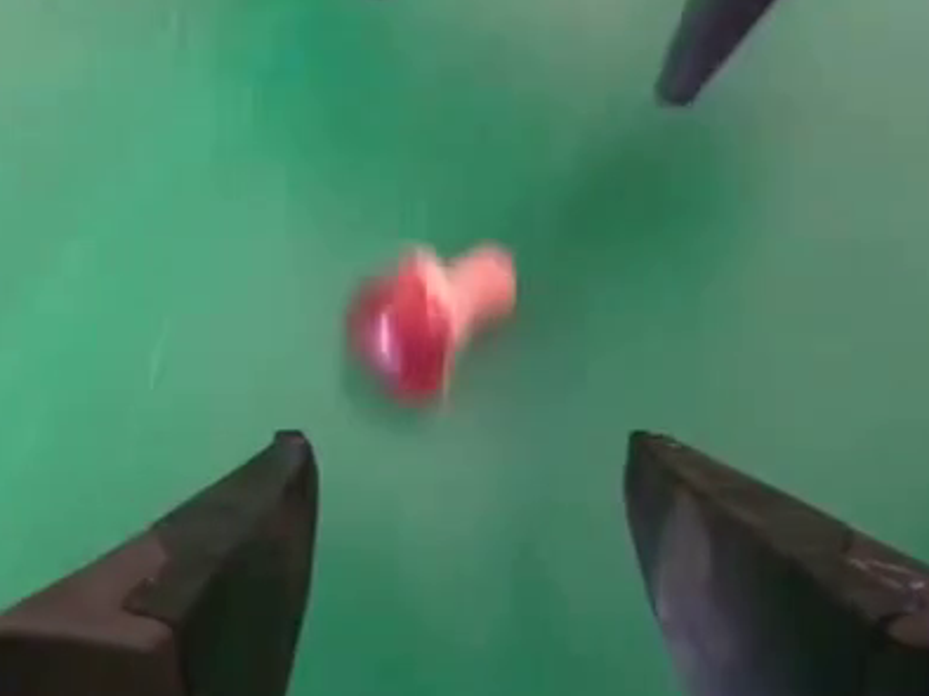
- the mushroom seen at (427, 322) approach depth from the fingertips: 40 mm
- lateral and vertical end effector move to the mushroom seen at (427, 322): left by 6 mm, up by 8 mm
